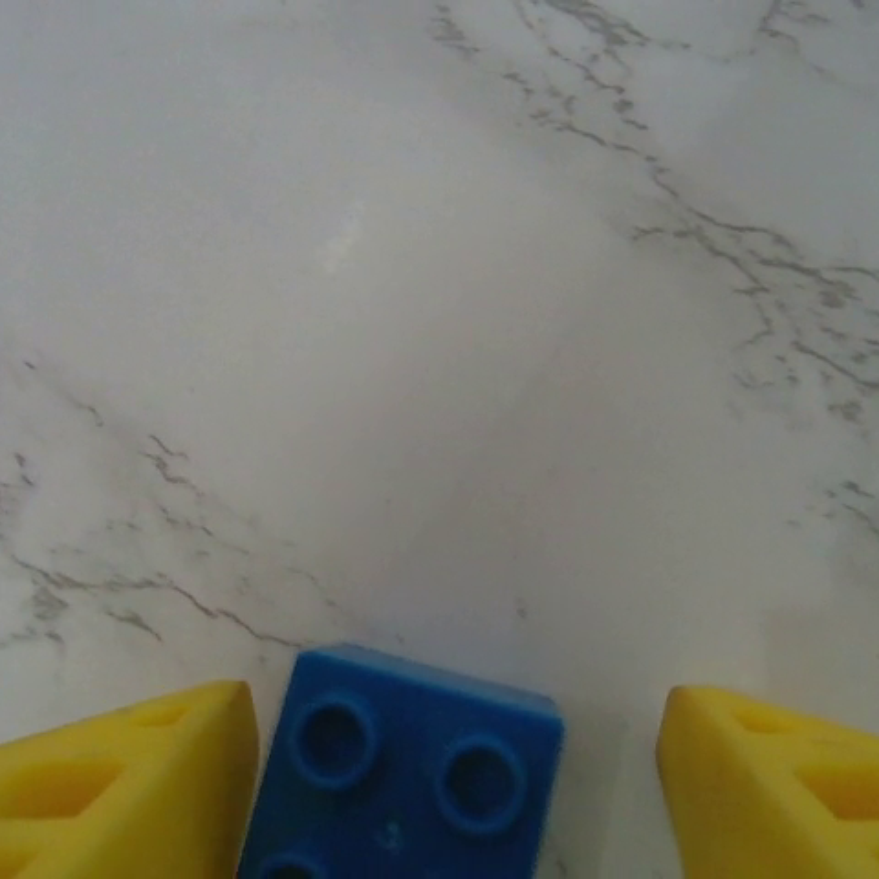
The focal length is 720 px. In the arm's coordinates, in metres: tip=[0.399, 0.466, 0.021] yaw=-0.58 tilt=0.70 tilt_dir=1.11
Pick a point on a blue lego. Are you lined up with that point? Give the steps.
Blue lego: at (394, 770)
Spot straight below the gripper: (462, 723)
Gap right in the image ≈ -0.006 m
Gap up in the image ≈ -0.004 m
Image right, in the arm's axes = (cos(yaw), sin(yaw)) = (cos(-0.58), sin(-0.58)) = (0.836, -0.548)
Image up, in the arm's axes = (-sin(yaw), cos(yaw)) = (0.548, 0.836)
Move = gap right * image right + gap up * image up = -0.006 * (0.836, -0.548) + (-0.004) * (0.548, 0.836) = (-0.007, 0.000) m
Target = tip + move = (0.399, 0.466) + (-0.007, 0.000) = (0.392, 0.466) m
Length of the move = sqrt((-0.007)^2 + 0.000^2) = 0.007 m
Lined up (within 0.02 m)? 0.007 < 0.02, so yes
